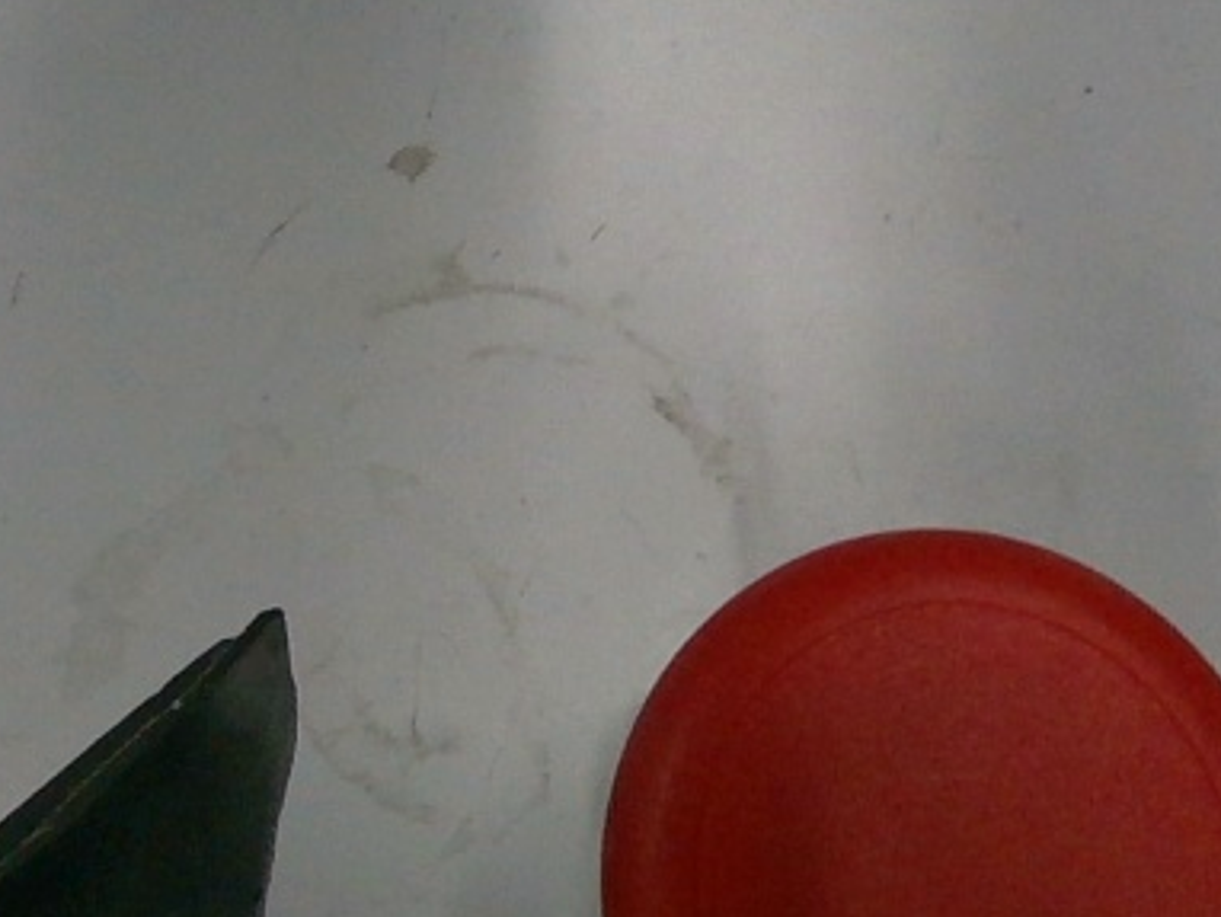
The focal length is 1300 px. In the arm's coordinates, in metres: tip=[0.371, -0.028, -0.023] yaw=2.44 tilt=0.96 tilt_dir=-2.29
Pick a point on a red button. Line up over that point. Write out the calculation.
Red button: at (950, 854)
Where the gripper would land: (809, 690)
Gap right in the image ≈ 0.005 m
Gap up in the image ≈ -0.014 m
Image right, in the arm's axes = (cos(yaw), sin(yaw)) = (cos(2.44), sin(2.44)) = (-0.764, 0.645)
Image up, in the arm's axes = (-sin(yaw), cos(yaw)) = (-0.645, -0.764)
Move = gap right · image right + gap up · image up = 0.005 · (-0.764, 0.645) + (-0.014) · (-0.645, -0.764) = (0.005, 0.014) m
Target = tip + move = (0.371, -0.028) + (0.005, 0.014) = (0.376, -0.014) m
Length of the move = √(0.005² + 0.014²) = 0.015 m
Lined up already (within 0.02 m)? 0.015 < 0.02, so yes
